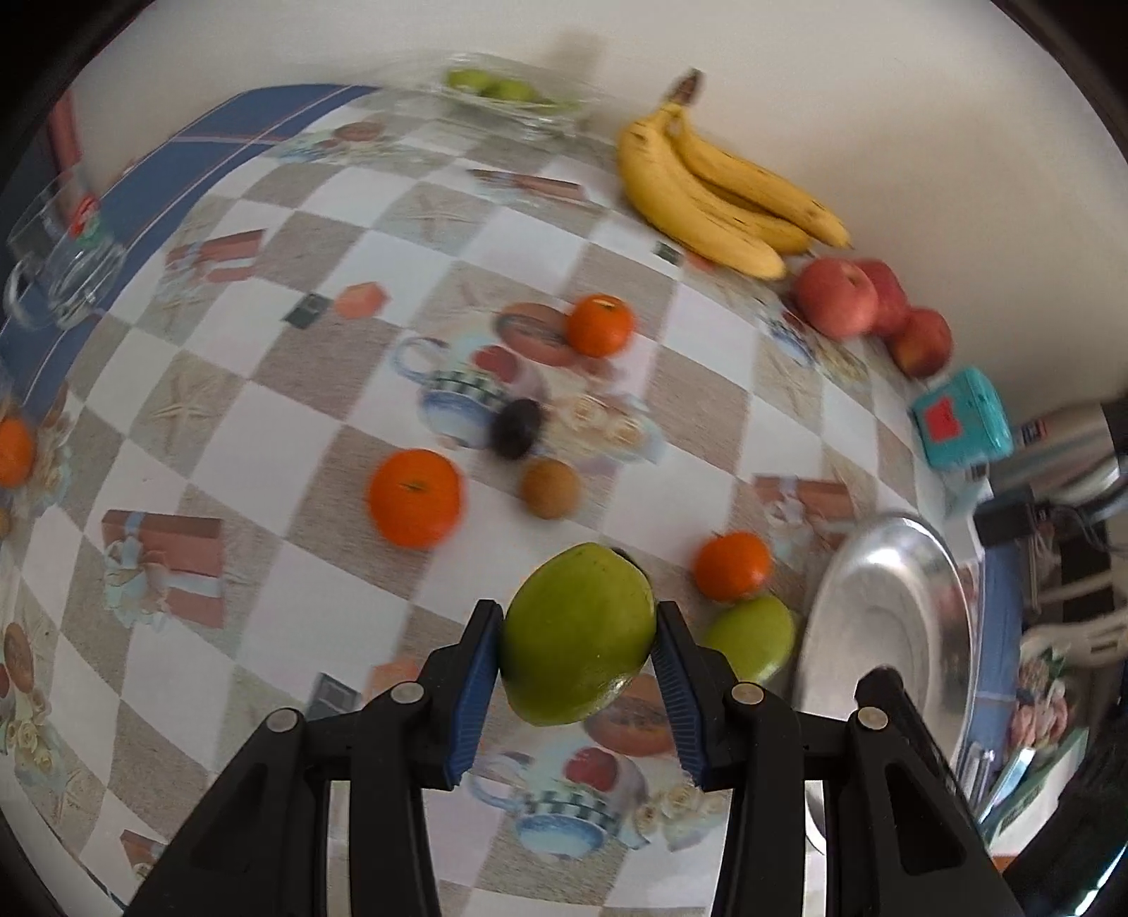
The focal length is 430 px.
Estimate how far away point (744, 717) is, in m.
0.068
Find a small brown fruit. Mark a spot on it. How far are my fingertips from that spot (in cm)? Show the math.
Where the fingertips would meet: at (570, 609), depth ≈ 13.1 cm
Small brown fruit: at (550, 488), depth ≈ 17.7 cm
Forward = object depth - fingertip depth = 17.7 - 13.1 = 4.6 cm
Right of the fingertips ≈ -0.8 cm
Down from the fingertips ≈ -3.8 cm
Distance = √(forward² + right² + down²) = √(4.6² + (-0.8)² + (-3.8)²) = 6.0 cm
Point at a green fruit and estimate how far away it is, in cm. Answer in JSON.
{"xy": [577, 632], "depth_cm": 9.4}
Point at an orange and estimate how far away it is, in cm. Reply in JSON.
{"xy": [734, 565], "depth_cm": 17.9}
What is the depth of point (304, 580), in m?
0.156
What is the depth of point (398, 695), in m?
0.073
